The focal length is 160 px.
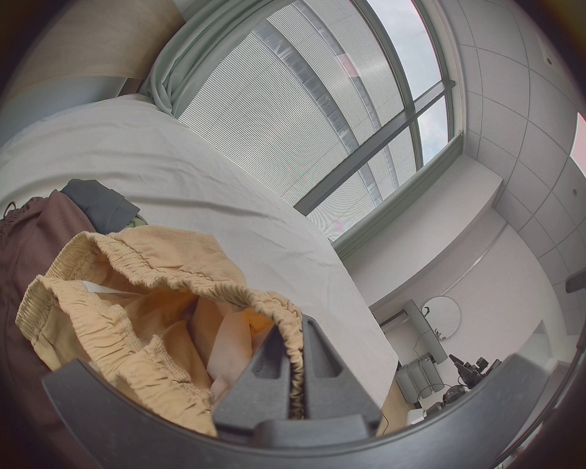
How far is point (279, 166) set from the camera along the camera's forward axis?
125.8cm

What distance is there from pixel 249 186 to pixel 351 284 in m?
1.044

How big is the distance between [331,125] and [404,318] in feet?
8.784

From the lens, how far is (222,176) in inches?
26.74

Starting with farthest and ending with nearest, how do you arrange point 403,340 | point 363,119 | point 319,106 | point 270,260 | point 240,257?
point 403,340, point 363,119, point 319,106, point 270,260, point 240,257

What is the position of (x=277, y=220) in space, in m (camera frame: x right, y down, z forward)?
(-0.081, -0.075, 0.849)

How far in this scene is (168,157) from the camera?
42.0 centimetres

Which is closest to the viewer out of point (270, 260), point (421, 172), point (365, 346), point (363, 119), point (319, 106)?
point (270, 260)

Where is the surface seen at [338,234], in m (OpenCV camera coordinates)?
(0.604, -0.005, 2.042)

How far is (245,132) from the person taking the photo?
973mm

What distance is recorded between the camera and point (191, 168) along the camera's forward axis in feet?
1.641

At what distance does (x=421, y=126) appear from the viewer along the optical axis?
51.14 inches

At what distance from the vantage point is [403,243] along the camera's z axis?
1.851 meters

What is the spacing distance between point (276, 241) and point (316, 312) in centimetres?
32.4

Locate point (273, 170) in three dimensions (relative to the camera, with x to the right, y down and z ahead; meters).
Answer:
(-0.158, -0.532, 1.266)

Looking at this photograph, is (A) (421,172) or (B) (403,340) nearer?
(A) (421,172)

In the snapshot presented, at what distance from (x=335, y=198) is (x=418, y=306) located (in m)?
2.160

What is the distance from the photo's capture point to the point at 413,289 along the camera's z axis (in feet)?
6.733

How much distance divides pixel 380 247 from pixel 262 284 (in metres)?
2.078

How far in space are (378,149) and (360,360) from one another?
1.633m

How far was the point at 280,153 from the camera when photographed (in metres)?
1.179

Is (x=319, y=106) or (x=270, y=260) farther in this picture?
(x=319, y=106)

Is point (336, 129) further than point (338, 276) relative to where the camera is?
Yes
